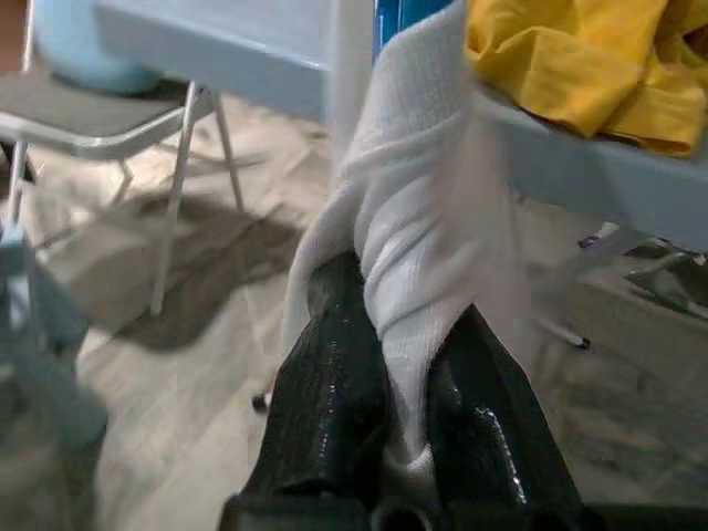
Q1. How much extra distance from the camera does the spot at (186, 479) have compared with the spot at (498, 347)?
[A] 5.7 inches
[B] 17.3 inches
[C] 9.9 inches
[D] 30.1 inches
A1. D

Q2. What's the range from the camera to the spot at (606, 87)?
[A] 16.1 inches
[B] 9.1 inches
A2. B

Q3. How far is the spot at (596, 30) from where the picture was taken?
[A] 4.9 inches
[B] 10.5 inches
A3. B

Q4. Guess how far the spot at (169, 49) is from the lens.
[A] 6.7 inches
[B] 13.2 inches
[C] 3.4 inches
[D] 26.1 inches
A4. B

